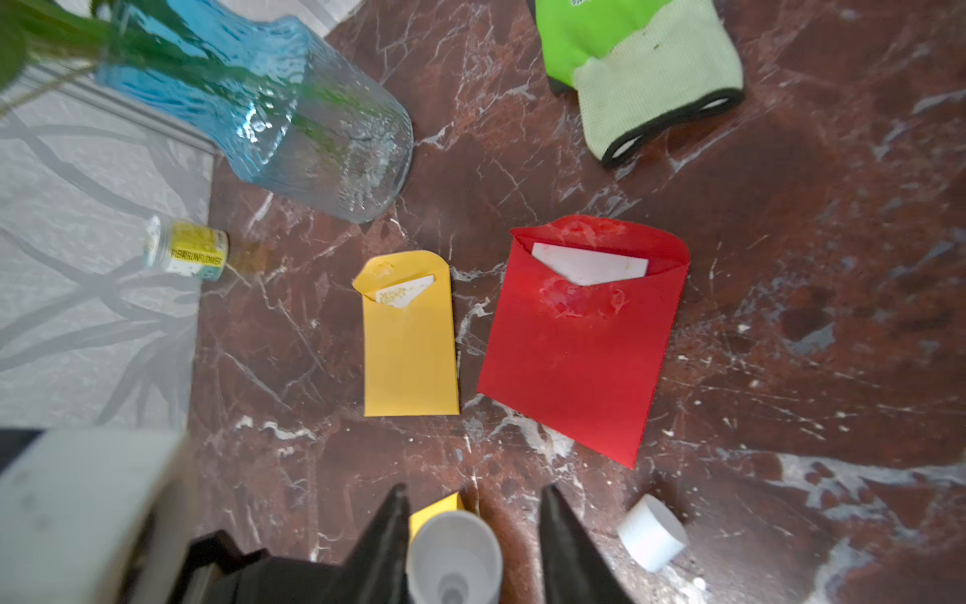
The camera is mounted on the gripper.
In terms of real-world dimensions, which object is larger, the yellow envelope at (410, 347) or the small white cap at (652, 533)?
the yellow envelope

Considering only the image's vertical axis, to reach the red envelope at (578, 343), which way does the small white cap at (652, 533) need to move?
up

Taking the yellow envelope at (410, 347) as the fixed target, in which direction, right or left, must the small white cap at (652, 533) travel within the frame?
left

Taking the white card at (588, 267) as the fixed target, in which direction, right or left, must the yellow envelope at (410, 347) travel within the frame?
right

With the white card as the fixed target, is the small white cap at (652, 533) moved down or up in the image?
up

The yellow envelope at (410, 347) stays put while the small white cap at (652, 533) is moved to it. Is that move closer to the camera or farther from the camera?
farther

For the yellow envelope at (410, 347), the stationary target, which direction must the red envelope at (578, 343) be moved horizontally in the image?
left

